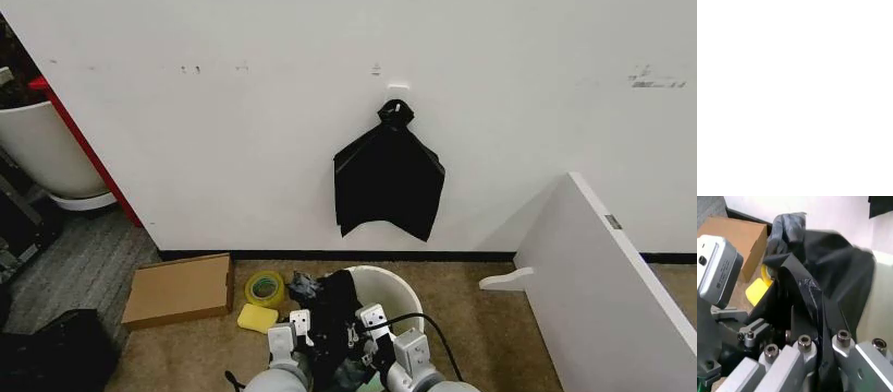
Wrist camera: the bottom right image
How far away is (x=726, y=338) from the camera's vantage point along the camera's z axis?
14.0 centimetres

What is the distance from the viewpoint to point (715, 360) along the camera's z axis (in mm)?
130

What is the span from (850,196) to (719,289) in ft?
1.433

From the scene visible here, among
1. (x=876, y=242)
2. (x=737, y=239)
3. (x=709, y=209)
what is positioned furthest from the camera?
(x=709, y=209)

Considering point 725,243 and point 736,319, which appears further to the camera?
point 736,319

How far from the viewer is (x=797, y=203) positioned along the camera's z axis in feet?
1.846

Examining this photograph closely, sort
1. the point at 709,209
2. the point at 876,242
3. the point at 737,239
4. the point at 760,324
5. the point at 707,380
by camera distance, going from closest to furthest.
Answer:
the point at 707,380 < the point at 760,324 < the point at 876,242 < the point at 737,239 < the point at 709,209

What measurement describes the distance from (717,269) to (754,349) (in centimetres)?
5.8

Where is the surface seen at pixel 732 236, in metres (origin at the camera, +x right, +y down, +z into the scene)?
(-0.256, -0.176, 0.665)

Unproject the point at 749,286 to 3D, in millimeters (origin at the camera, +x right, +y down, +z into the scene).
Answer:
(-171, -22, 605)

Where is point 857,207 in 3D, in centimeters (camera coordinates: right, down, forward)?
(17.5, -18.3, 46.0)

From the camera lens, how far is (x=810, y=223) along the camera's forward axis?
57.8 centimetres

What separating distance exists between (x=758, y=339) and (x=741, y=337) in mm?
15

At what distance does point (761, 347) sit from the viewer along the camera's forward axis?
0.483ft

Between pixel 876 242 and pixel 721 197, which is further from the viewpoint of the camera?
pixel 721 197

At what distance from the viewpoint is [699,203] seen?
3.121ft

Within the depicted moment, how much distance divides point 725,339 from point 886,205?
40.1 cm

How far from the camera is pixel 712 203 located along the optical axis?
943 millimetres

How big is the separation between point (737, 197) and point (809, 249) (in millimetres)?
660

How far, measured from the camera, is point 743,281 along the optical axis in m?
0.612

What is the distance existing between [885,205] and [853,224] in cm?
12.5

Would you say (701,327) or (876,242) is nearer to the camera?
(701,327)

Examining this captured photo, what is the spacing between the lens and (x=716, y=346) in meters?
0.131
